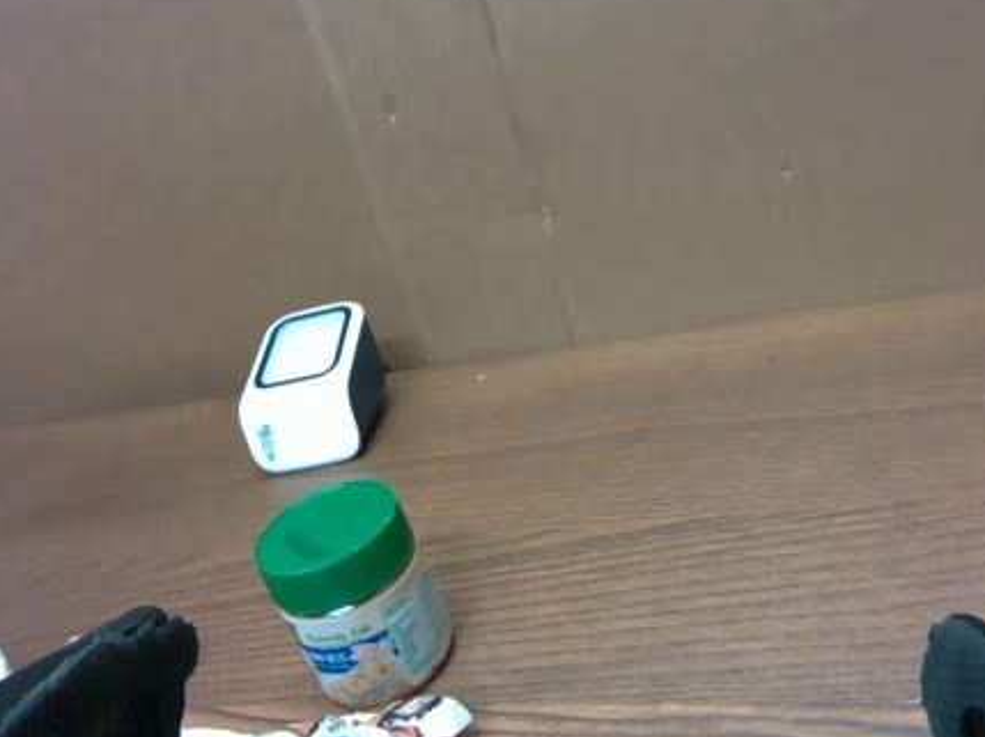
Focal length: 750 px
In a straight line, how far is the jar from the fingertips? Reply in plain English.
About 23.9 cm from the jar.
